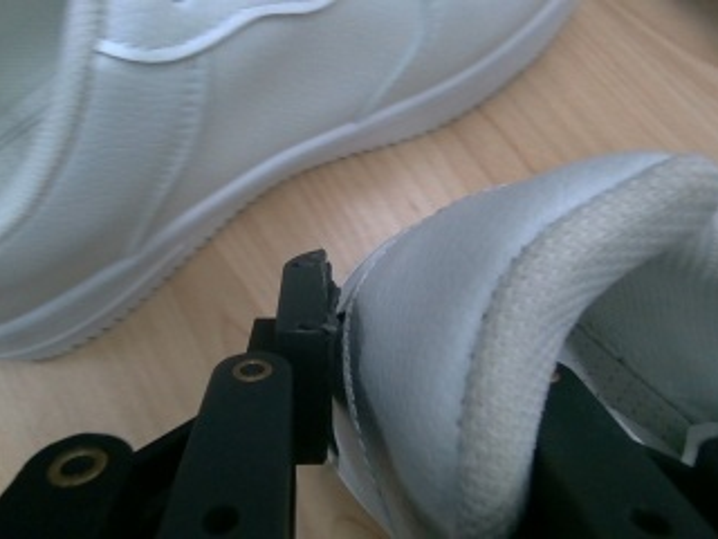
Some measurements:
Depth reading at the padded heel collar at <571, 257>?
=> The distance between the camera and the padded heel collar at <571, 257> comes out to 6.5 centimeters.
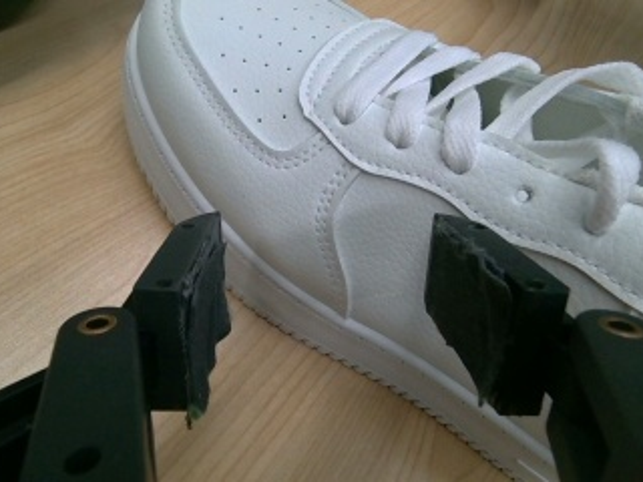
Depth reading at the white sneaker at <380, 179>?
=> The distance between the camera and the white sneaker at <380, 179> comes out to 11.9 centimeters.
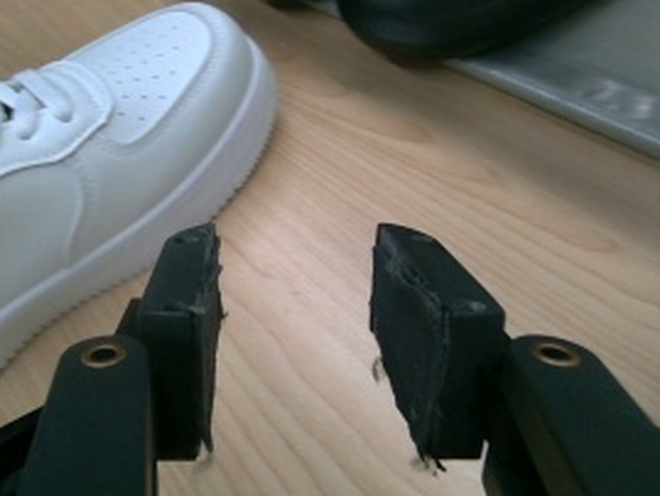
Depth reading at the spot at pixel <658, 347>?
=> The distance between the camera and the spot at pixel <658, 347> comes out to 18.9 centimeters.
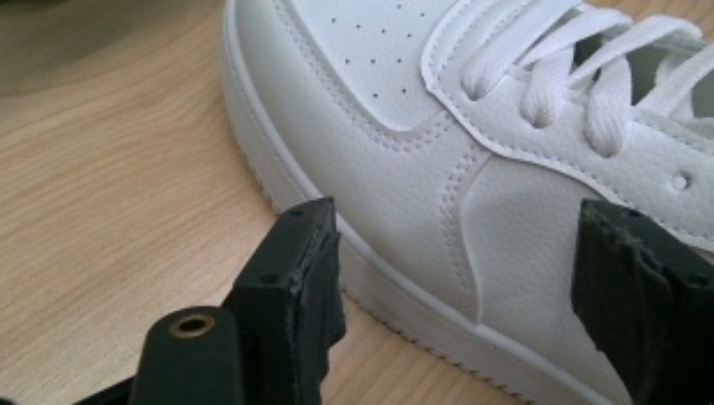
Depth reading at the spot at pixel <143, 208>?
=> The distance between the camera and the spot at pixel <143, 208> comes out to 16.3 centimeters.
